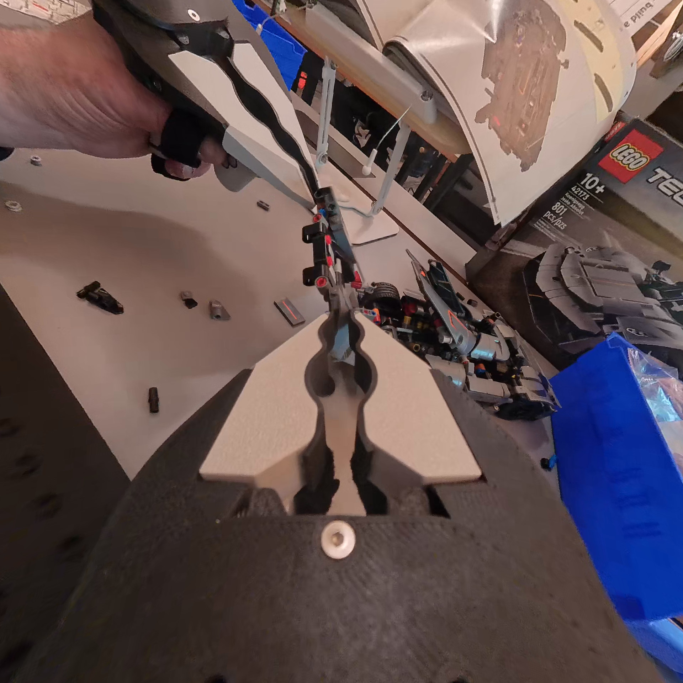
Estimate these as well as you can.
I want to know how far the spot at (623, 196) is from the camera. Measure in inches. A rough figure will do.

14 inches

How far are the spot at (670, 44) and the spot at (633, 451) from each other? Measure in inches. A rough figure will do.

280 inches

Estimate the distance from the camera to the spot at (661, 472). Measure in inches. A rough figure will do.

9 inches

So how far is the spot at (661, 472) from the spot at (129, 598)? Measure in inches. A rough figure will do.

13 inches

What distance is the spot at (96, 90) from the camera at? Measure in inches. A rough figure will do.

7 inches

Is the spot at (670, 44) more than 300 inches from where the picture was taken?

no

